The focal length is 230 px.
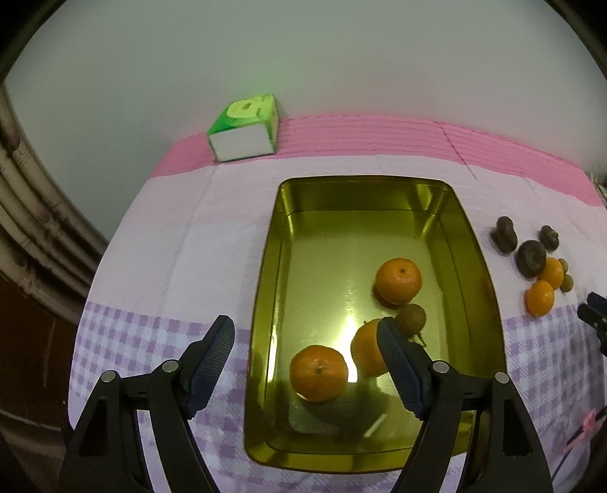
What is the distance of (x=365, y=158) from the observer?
0.303 meters

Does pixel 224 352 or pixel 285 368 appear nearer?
pixel 224 352

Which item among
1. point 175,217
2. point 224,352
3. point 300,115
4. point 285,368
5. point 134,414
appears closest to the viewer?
point 134,414

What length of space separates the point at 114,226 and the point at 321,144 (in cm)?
85.8

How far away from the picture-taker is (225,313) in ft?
0.650

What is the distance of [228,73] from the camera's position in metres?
0.311

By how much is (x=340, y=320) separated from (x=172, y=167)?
1.287 feet

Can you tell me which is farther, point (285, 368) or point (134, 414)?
point (285, 368)

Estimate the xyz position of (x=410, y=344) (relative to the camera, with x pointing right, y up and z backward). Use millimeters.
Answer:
(45, -37, -86)

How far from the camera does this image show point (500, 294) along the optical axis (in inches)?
6.86

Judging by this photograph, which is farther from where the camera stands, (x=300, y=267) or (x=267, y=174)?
(x=267, y=174)

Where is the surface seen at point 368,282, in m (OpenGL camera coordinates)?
(0.057, -0.023, -0.202)

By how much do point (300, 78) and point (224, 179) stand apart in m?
0.234

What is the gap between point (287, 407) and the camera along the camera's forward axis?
151mm

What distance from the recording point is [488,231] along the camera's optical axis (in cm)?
21.6

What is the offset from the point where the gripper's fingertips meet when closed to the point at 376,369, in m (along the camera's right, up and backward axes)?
(0.050, -0.044, -0.014)

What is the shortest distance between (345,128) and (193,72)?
312 mm

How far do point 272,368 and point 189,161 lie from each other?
373 millimetres

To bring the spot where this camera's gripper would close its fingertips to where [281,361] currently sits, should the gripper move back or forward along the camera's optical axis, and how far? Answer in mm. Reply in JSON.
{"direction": "forward", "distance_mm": 41}

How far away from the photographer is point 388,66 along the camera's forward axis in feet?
0.942

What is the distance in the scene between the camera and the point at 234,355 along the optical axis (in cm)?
17.7

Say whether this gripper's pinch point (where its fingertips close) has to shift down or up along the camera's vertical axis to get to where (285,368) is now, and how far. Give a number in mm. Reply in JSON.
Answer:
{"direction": "down", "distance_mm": 53}

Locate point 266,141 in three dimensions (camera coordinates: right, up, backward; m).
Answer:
(-0.055, 0.171, -0.312)

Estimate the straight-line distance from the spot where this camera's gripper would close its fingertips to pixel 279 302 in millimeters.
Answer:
72

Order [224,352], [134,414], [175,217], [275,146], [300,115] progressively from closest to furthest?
[134,414]
[224,352]
[175,217]
[275,146]
[300,115]

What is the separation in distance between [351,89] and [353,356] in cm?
41.8

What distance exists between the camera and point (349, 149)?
31.9 centimetres
